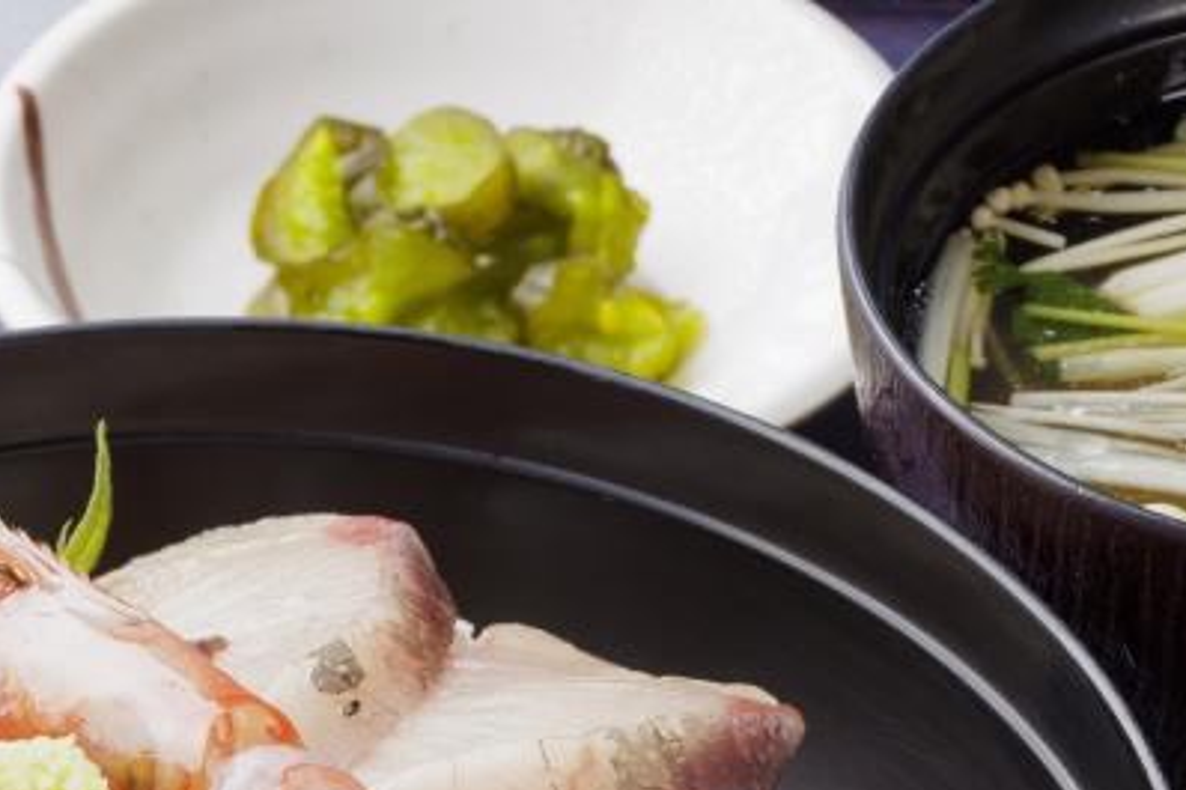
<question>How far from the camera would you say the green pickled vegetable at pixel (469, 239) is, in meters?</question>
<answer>0.513</answer>
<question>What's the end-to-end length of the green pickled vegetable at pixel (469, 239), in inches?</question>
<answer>2.0</answer>
